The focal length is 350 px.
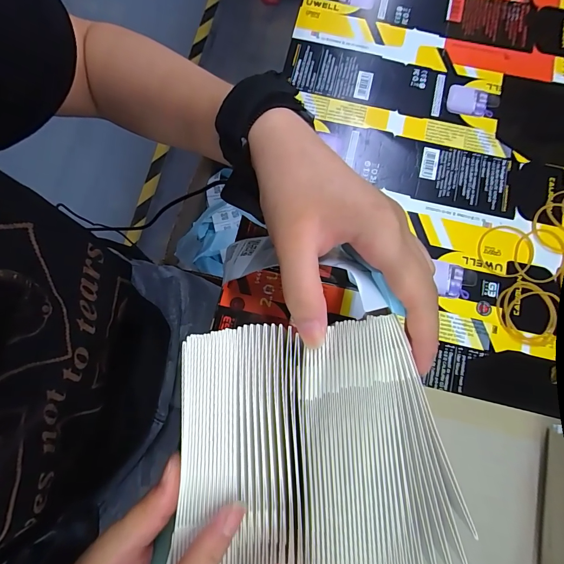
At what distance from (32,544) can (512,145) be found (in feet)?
1.57

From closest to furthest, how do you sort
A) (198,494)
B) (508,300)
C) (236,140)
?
(198,494) < (236,140) < (508,300)

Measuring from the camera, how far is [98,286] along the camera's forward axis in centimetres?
25.1

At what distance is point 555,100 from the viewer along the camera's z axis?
32.8cm

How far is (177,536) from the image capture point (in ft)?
0.49

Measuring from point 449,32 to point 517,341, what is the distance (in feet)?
0.99

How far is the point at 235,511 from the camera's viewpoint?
5.75 inches

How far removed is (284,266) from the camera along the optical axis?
0.15 m

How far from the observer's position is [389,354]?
6.47 inches

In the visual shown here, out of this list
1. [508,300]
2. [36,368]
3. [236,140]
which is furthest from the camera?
[508,300]

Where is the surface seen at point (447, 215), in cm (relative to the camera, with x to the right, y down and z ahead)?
(14.5, -5.8, 30.6)

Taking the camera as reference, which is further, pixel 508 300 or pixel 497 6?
pixel 497 6

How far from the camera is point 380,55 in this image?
13.42 inches

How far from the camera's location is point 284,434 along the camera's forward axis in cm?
15.7

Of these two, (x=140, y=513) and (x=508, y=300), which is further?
(x=508, y=300)

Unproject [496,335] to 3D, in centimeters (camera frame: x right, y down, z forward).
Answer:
(17.4, 4.4, 28.2)

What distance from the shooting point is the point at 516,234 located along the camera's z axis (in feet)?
0.99

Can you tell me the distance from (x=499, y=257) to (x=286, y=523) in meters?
0.27

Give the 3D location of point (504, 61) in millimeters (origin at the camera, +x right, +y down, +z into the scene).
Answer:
(215, -212, 337)

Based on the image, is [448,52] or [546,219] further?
[448,52]

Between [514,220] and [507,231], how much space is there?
12 mm

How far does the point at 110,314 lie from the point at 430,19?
1.332 feet

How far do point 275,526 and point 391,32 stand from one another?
1.382ft
